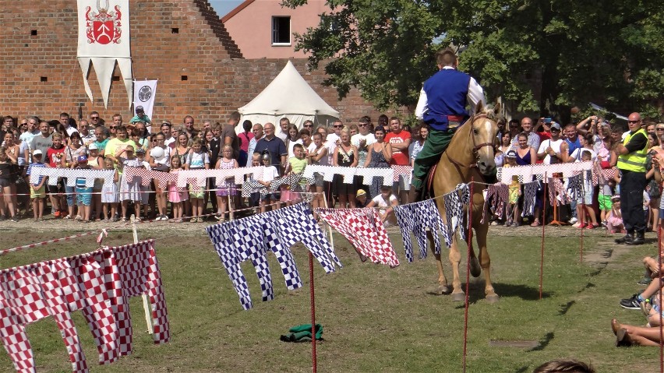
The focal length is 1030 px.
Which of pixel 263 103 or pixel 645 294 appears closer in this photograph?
pixel 645 294

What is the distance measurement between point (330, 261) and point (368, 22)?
54.2 ft

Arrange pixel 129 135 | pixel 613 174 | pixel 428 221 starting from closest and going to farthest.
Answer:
pixel 428 221
pixel 613 174
pixel 129 135

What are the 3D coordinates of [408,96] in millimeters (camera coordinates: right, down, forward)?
(1833, -2140, 24562)

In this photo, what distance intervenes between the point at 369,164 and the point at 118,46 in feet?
48.6

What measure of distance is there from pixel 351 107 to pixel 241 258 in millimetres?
23825

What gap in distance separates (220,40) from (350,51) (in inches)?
259

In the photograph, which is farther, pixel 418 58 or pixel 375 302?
pixel 418 58

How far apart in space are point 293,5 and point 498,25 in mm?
5912

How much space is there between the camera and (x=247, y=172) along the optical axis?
18922 millimetres

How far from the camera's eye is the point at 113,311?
265 inches

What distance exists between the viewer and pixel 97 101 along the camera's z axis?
108 ft

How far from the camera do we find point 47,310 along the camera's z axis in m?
6.12

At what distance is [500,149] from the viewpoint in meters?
20.0

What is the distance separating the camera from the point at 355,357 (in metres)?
9.60

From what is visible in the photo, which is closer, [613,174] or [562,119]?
[613,174]

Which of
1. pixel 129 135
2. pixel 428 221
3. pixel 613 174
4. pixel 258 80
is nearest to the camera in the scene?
pixel 428 221

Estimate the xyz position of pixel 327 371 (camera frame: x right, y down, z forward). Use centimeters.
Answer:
(-4, 163, 905)

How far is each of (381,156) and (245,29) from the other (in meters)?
35.7

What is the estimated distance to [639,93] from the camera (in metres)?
23.7

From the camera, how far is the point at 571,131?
19.3 meters

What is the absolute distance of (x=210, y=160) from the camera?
69.4ft

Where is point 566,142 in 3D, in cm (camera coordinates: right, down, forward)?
(440, -83, 1927)
